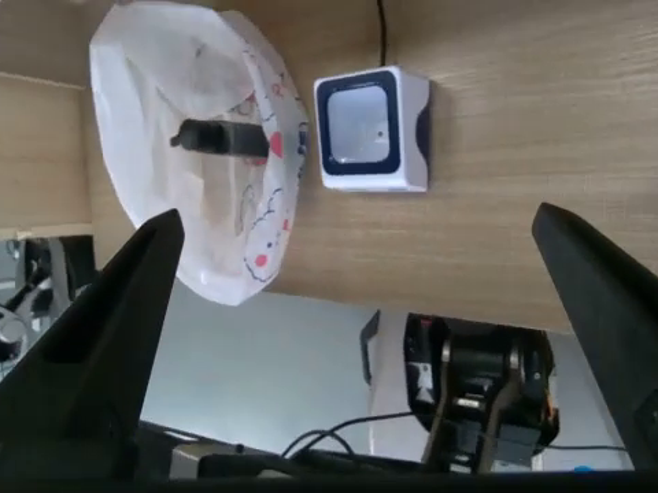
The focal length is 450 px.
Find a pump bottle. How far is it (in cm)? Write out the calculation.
Location: (220, 137)
Edge pixels: (218, 153), (221, 121)
Size in pixels = √((221 - 218)² + (153 - 121)²) = 32 px
Physical size ≈ 3.5 cm
Distance = focal length × physical size / size in pixels = 450 × 3.5 / 32 = 49.2 cm
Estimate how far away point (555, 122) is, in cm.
35.9
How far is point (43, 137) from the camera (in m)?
0.761
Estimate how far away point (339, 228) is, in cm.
49.4
